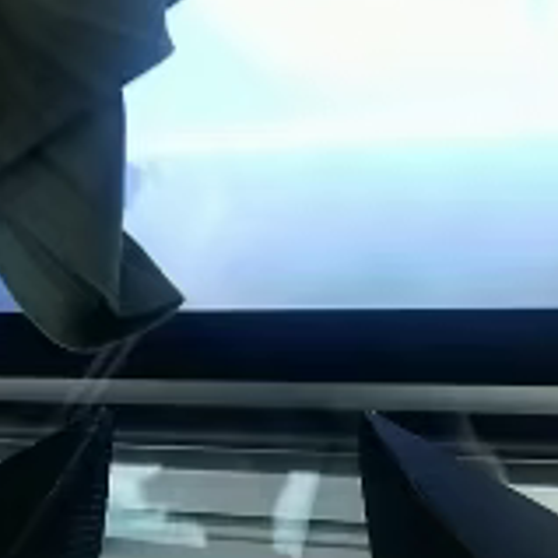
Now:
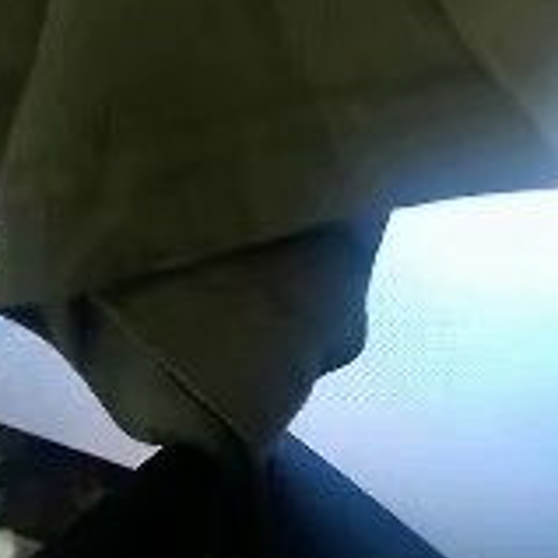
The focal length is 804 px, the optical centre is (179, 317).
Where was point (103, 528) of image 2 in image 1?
on the gripper
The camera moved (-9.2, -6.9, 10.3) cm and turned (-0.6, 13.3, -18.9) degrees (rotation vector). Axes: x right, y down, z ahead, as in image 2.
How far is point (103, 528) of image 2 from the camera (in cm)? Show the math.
Same point in image 1: it moves with the camera, so can't triangulate
Depth by eye ≈ 10.9 cm
